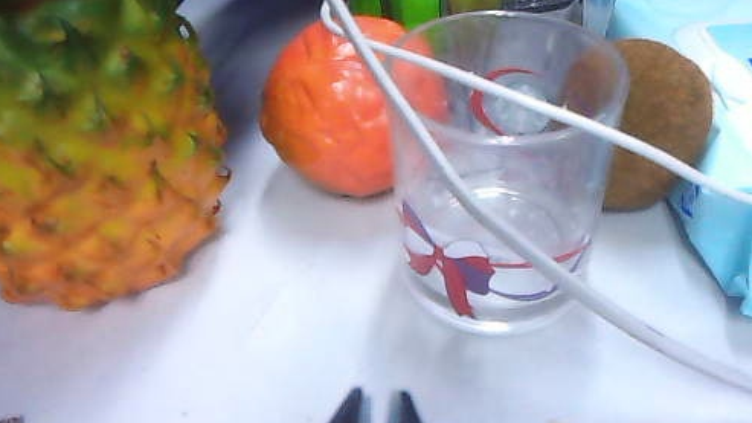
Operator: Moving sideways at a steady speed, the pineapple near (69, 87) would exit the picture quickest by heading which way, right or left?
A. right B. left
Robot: B
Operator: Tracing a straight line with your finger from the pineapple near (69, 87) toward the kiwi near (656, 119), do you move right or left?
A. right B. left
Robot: A
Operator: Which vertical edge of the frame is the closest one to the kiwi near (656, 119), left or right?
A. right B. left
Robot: A
